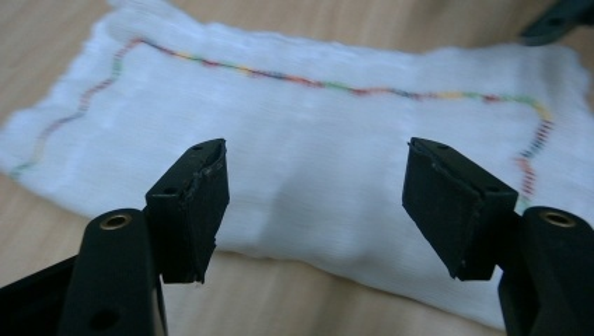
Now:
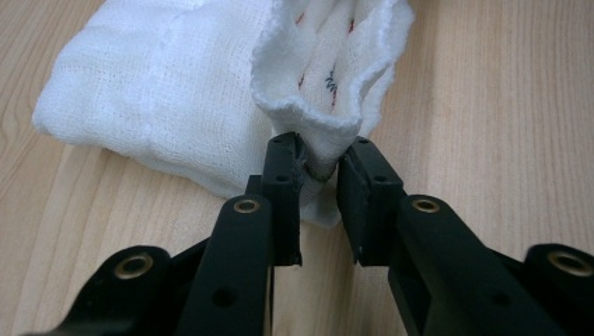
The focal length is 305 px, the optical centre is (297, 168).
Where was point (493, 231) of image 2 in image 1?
out of view
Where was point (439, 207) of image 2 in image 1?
on the gripper
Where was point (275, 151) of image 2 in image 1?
on the gripper
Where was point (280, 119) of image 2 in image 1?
moved
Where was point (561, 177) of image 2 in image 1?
out of view
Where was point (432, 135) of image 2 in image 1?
out of view
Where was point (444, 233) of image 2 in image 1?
on the gripper
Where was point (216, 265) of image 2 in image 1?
on the gripper
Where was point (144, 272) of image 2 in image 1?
on the gripper
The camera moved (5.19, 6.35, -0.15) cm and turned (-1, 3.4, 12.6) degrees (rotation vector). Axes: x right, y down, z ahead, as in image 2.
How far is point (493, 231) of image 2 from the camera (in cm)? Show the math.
Same point in image 1: out of view, so can't triangulate
Depth ≈ 10.8 cm
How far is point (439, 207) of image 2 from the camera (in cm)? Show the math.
Same point in image 1: it moves with the camera, so can't triangulate
Depth ≈ 7.3 cm
